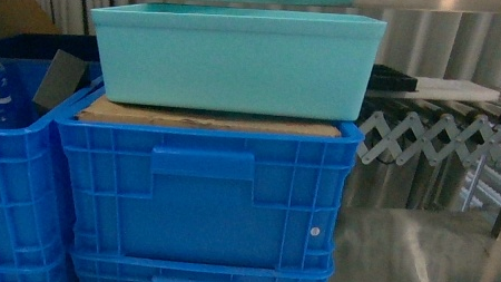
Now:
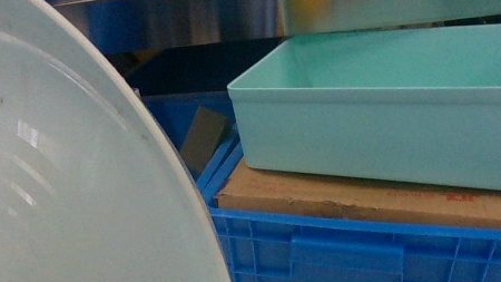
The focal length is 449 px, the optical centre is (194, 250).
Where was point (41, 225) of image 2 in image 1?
out of view
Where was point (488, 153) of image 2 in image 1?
[316, 84]
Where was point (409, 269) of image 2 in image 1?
[258, 179]
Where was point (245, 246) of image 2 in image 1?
[106, 162]
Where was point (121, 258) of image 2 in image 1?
out of view
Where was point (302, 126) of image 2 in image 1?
[161, 53]
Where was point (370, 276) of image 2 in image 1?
[225, 190]
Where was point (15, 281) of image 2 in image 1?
out of view
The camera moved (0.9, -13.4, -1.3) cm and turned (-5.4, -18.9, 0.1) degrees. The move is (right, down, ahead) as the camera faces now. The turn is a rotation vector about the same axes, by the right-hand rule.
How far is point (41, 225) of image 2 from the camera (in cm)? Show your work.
Same point in image 1: out of view, so can't triangulate
Estimated depth ≈ 11.2 cm
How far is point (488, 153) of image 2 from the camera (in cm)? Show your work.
Same point in image 1: (316, 84)
Lens distortion: small
With the camera's turn undone = (316, 84) rotated by (5.4, 18.9, -0.1) degrees = (508, 0)
Shift in y = 0 - 153 = -153 px
Pixels from centre = 0 - 250 = -250 px
Depth = (focal length * move down - pixels from centre * move ahead) / shift = (449 * (-13.4) - (-250) * (-1.3)) / (-153) = (-6016.6 - 325) / (-153) = -6341.6 / (-153) = 41.4 cm
